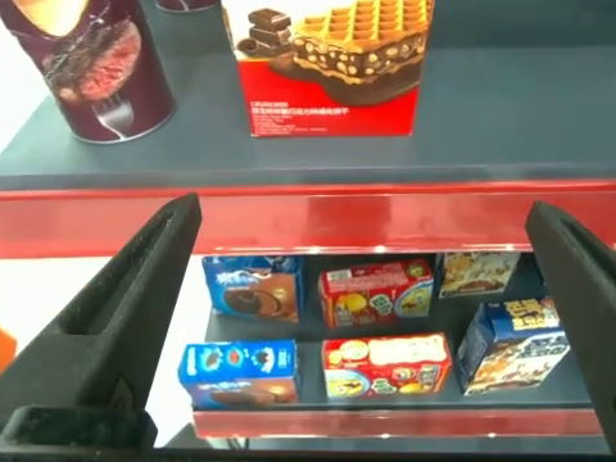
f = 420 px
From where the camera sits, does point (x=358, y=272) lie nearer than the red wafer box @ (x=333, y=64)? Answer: no
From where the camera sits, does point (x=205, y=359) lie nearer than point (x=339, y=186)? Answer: no
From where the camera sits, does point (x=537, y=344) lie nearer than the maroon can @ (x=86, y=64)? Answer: no
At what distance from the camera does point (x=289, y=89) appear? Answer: It's roughly 23.1 centimetres from the lens.
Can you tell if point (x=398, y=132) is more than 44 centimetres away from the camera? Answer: no
